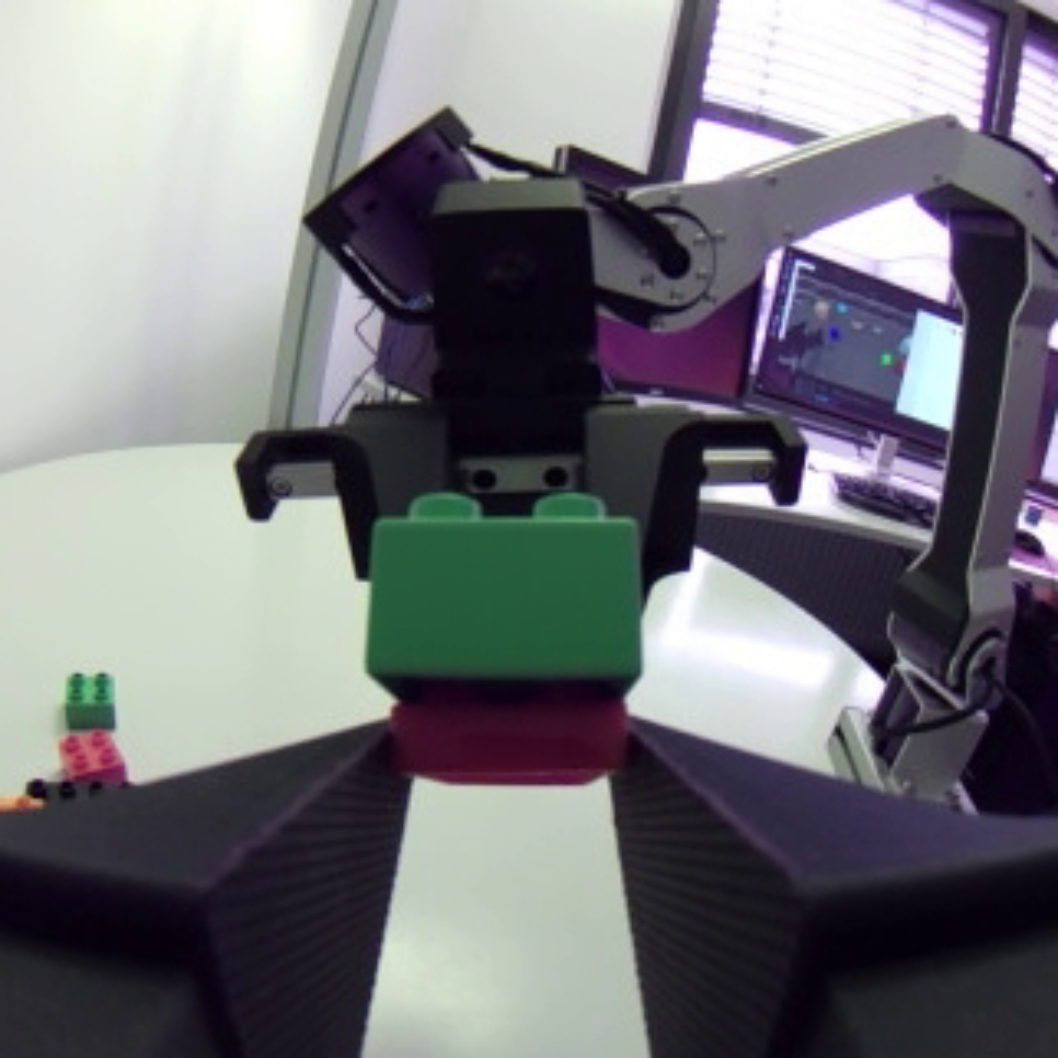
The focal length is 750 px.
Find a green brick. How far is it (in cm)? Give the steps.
Location: (507, 593)
Opposite edges: (372, 593), (639, 593)
Size in pixels = 639 - 372 = 267 px
Real size ≈ 3.1 cm
Distance = focal length × real size / size in pixels = 750 × 3.1 / 267 = 8.7 cm
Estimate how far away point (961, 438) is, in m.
0.419
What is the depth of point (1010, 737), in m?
1.547
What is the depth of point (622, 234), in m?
0.281
